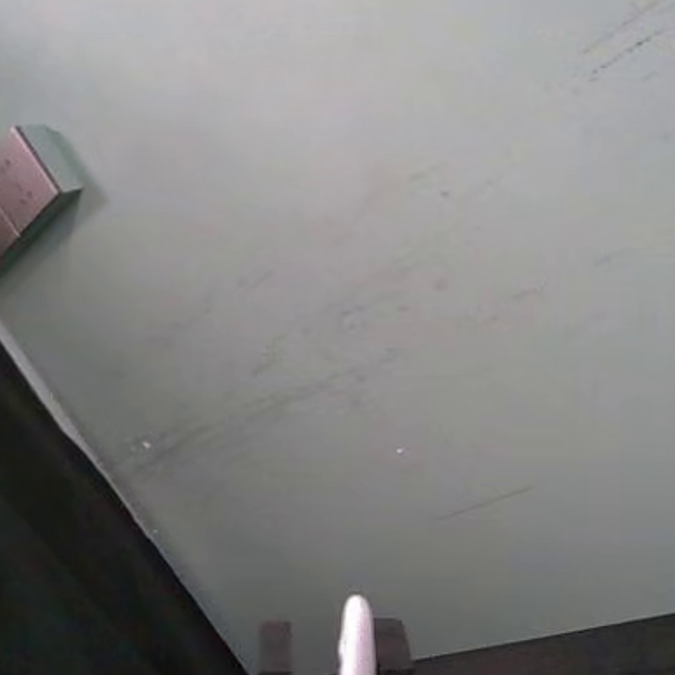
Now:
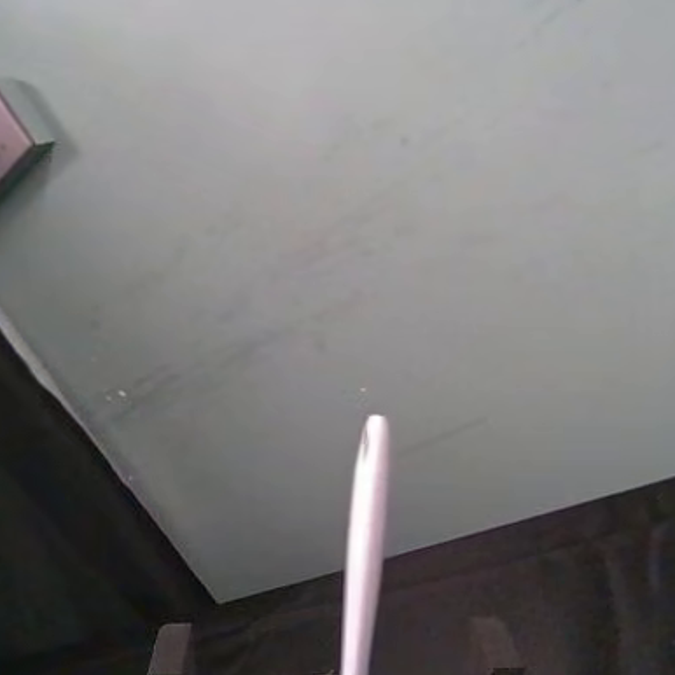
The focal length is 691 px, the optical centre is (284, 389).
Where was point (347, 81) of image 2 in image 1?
[385, 130]
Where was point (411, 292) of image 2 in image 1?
[452, 351]
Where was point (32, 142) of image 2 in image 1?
[58, 190]
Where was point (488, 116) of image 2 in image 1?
[538, 167]
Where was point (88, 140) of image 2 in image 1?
[115, 188]
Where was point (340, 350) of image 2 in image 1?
[374, 409]
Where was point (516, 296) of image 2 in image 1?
[567, 358]
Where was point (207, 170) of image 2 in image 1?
[237, 220]
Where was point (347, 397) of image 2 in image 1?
[385, 457]
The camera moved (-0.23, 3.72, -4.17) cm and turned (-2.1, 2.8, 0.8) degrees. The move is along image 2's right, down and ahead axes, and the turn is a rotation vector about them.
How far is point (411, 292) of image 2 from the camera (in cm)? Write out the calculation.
Same point in image 1: (452, 351)
Lens distortion: small
With the camera's turn undone = (452, 351) rotated by (2.1, -2.8, -0.8) degrees = (416, 324)
Parallax in y = 324 - 292 = 32 px
Pixels from centre = 324 - 389 = -65 px
Depth = (focal length * move down - pixels from centre * move ahead) / parallax = (691 * 3.72 - (-65) * (-4.17)) / 32 = (2570.52 - 271.05) / 32 = 2299.47 / 32 = 71.9 cm
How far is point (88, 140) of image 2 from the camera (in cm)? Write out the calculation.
Same point in image 1: (115, 188)
Lens distortion: small
With the camera's turn undone = (115, 188) rotated by (2.1, -2.8, -0.8) degrees = (74, 160)
Parallax in y = 160 - 140 = 20 px
Pixels from centre = 160 - 389 = -229 px
Depth = (focal length * move down - pixels from centre * move ahead) / parallax = (691 * 3.72 - (-229) * (-4.17)) / 20 = (2570.52 - 954.93) / 20 = 1615.59 / 20 = 80.8 cm
